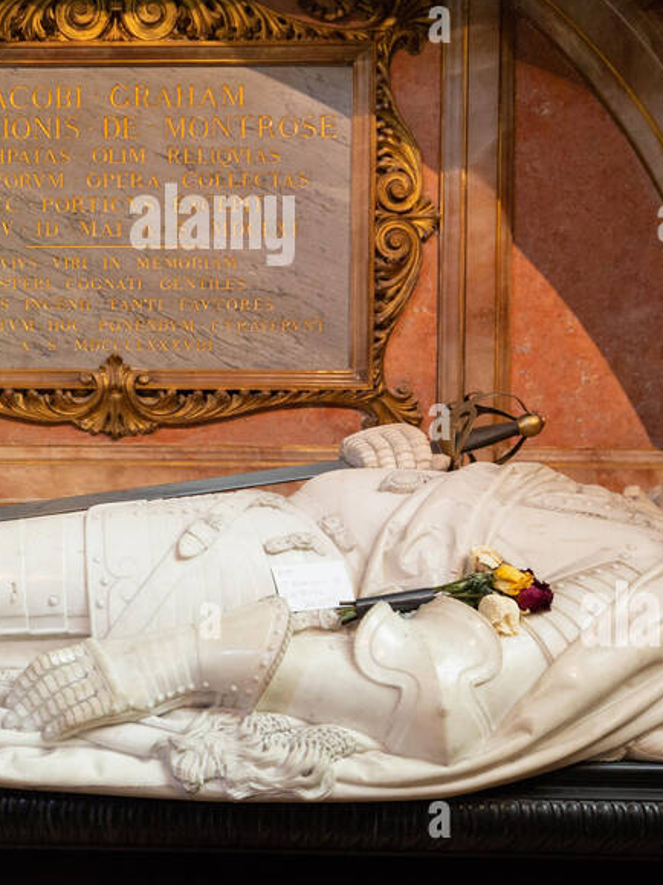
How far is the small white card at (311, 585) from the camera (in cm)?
317.2
